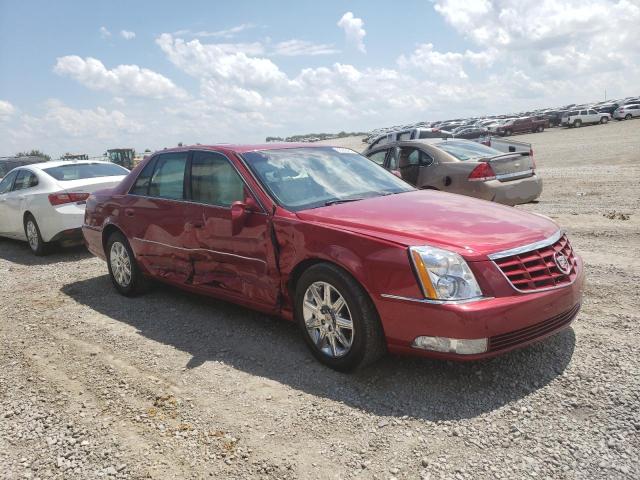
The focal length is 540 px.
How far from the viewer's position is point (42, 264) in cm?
832

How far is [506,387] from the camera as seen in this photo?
3391 millimetres

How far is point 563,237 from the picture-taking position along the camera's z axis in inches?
151

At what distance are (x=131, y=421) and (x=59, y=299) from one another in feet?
11.4

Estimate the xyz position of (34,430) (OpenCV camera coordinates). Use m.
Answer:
(-1.76, 1.17, 3.31)

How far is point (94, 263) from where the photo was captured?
26.5 ft

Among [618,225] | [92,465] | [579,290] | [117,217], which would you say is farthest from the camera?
[618,225]

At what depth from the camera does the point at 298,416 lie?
3.24m

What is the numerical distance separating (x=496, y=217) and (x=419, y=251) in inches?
35.5

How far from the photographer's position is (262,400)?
347cm

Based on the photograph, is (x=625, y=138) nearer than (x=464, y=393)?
No

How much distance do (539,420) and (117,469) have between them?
231cm

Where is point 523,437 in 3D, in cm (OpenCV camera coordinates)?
(108, 105, 286)

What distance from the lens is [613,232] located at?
23.9ft

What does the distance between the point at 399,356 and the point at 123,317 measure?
2.92 metres

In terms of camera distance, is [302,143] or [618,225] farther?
[618,225]

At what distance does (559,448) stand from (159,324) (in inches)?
141

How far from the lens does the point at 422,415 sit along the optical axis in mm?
3162

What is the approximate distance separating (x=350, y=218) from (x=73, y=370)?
2.44m

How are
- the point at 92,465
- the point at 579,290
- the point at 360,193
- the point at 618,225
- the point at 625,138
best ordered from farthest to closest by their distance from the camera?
the point at 625,138 → the point at 618,225 → the point at 360,193 → the point at 579,290 → the point at 92,465

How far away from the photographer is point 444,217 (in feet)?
12.3

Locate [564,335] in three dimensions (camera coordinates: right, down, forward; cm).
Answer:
(186, 73, 408)
